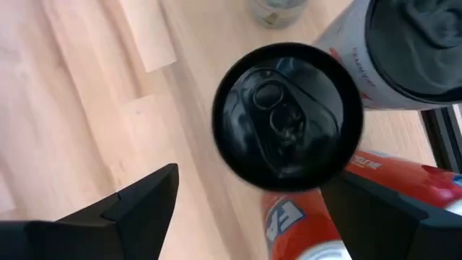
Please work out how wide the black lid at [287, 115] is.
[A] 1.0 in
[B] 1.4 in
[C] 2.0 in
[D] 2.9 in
[C]
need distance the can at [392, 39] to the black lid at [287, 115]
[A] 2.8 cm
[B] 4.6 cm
[B]
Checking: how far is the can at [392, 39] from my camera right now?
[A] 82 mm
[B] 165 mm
[A]
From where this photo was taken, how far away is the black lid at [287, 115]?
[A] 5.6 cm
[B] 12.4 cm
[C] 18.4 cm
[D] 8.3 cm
[D]
